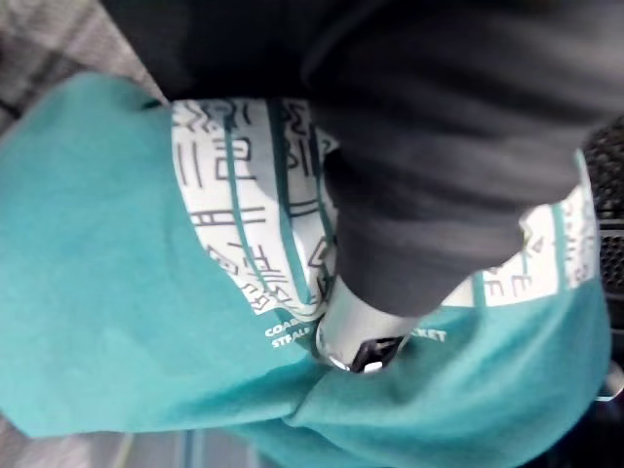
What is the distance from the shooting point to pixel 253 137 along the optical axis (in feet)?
0.24

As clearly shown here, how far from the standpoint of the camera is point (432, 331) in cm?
9.0

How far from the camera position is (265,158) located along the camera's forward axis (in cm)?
7.4

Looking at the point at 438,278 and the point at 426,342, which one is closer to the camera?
the point at 438,278

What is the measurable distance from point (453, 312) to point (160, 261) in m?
0.09

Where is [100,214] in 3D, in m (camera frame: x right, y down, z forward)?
(-0.064, -0.009, 0.087)

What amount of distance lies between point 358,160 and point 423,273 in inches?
1.01

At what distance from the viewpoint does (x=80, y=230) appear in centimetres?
8.8

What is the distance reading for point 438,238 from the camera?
0.05 meters

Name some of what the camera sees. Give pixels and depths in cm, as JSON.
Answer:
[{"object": "teal garment", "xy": [118, 293], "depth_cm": 9.2}]

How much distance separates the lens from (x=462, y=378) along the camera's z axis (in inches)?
3.43

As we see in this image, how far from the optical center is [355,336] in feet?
0.24

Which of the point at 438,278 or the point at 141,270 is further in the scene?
the point at 141,270

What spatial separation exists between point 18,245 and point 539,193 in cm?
12.8

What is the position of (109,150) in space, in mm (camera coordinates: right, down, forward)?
(-59, -27, 84)

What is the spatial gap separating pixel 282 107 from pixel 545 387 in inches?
4.42

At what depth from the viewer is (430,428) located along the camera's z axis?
9.5 centimetres
